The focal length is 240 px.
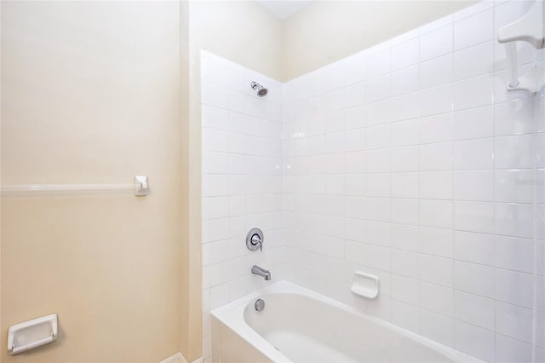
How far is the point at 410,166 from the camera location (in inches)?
51.4

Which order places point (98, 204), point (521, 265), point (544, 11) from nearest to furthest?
1. point (544, 11)
2. point (521, 265)
3. point (98, 204)

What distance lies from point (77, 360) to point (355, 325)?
1.53 metres

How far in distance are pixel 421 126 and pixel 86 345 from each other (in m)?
2.08

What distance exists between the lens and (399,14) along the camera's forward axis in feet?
4.47

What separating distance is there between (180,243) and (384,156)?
4.52 feet

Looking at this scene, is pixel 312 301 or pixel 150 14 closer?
pixel 150 14

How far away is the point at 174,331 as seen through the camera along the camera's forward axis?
1.50 m

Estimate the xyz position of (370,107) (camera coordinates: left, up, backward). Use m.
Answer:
(-0.60, 0.45, -1.46)

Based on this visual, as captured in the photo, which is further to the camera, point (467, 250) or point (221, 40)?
point (221, 40)

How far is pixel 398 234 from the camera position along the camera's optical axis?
1351 millimetres

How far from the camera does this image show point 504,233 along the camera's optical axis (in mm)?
1051

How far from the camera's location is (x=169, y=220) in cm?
149

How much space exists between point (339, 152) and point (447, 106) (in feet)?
2.04

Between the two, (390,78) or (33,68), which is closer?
(33,68)

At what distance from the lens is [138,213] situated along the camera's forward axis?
137cm

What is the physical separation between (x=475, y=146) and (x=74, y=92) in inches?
76.9

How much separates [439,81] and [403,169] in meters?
0.47

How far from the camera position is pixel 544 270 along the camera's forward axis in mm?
936

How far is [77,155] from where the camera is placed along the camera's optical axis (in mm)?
1177

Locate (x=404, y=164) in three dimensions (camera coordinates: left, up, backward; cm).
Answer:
(-74, 9, -133)

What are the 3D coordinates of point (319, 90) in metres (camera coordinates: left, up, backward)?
(-0.34, 0.66, -1.73)

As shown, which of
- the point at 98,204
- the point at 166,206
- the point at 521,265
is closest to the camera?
the point at 521,265
